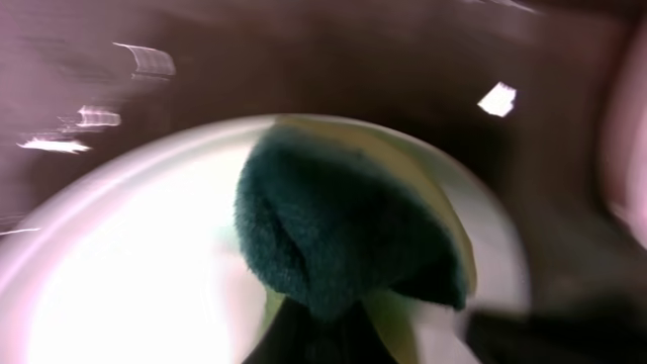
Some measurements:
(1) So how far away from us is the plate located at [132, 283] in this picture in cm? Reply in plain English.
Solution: It's roughly 10.7 cm from the lens.
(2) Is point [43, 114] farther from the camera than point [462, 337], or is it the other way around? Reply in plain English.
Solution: I think point [462, 337].
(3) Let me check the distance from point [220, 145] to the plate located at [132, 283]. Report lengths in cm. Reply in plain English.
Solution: My estimate is 5.5 cm.
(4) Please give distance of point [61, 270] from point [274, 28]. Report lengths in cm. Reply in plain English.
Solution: approx 9.8 cm
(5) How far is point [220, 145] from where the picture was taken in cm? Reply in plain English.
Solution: It's roughly 10.1 cm from the lens.
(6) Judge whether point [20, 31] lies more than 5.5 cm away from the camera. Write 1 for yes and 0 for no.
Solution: 1
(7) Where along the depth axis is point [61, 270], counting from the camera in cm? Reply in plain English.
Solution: 9.8 cm from the camera.
